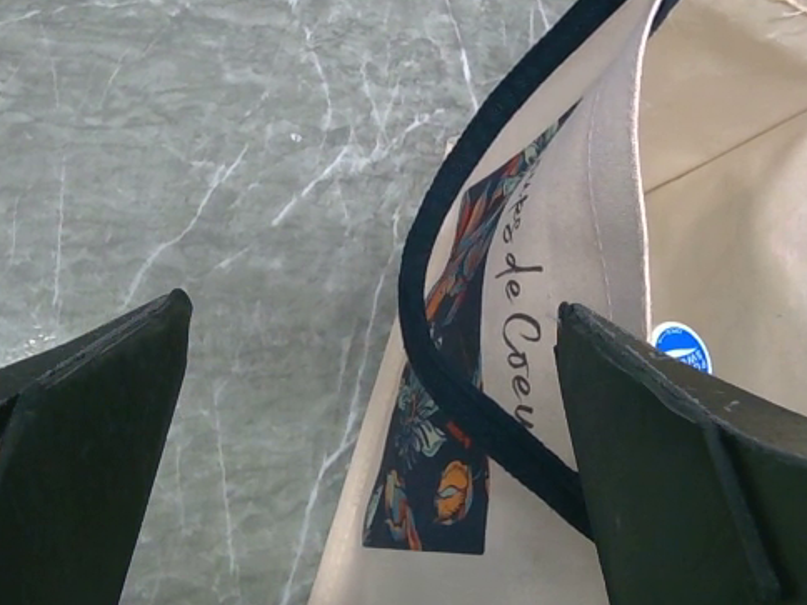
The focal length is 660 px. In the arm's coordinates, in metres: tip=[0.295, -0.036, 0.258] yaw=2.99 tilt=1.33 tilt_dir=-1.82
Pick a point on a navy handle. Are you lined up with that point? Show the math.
Navy handle: pixel (426, 255)
Spot straight below the gripper: (212, 440)
Gap right in the picture ≈ 0.063 m
Gap up in the picture ≈ 0.065 m
Picture right, in the arm's axes = (cos(yaw), sin(yaw)) = (cos(2.99), sin(2.99)) = (-0.989, 0.151)
Picture up, in the arm's axes = (-sin(yaw), cos(yaw)) = (-0.151, -0.989)
Move = gap right · picture right + gap up · picture up = 0.063 · (-0.989, 0.151) + 0.065 · (-0.151, -0.989) = (-0.072, -0.055) m
Target = tip + move = (0.295, -0.036) + (-0.072, -0.055) = (0.223, -0.091) m
Distance to move = √((-0.072)² + (-0.055)²) = 0.091 m
Lined up (within 0.02 m)? 0.091 ≥ 0.02, so no
